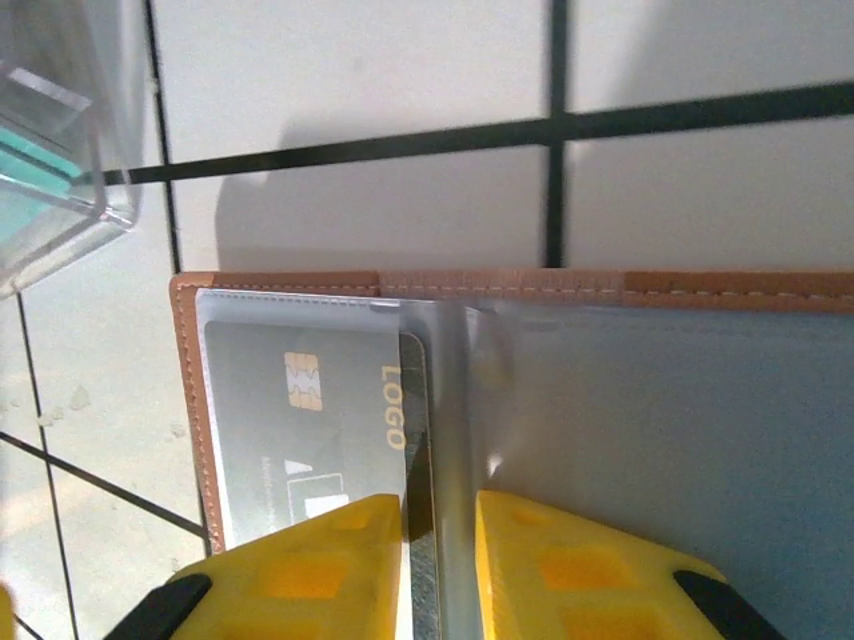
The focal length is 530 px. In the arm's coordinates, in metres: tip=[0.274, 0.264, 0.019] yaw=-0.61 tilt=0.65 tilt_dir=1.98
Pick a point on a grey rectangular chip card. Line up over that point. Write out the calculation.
Grey rectangular chip card: pixel (314, 427)
Spot straight below the gripper: (438, 519)
Offset right in the picture ≈ -0.026 m
Offset up in the picture ≈ 0.014 m
Picture right, in the arm's axes = (cos(yaw), sin(yaw)) = (cos(-0.61), sin(-0.61)) = (0.820, -0.573)
Picture up, in the arm's axes = (-sin(yaw), cos(yaw)) = (0.573, 0.820)
Move = offset right × picture right + offset up × picture up = -0.026 × (0.820, -0.573) + 0.014 × (0.573, 0.820) = (-0.013, 0.026) m
New position = tip + move = (0.274, 0.264) + (-0.013, 0.026) = (0.261, 0.290) m
Distance to move = √((-0.013)² + 0.026²) = 0.029 m
Lined up before moving (within 0.02 m)? 0.029 ≥ 0.02, so no
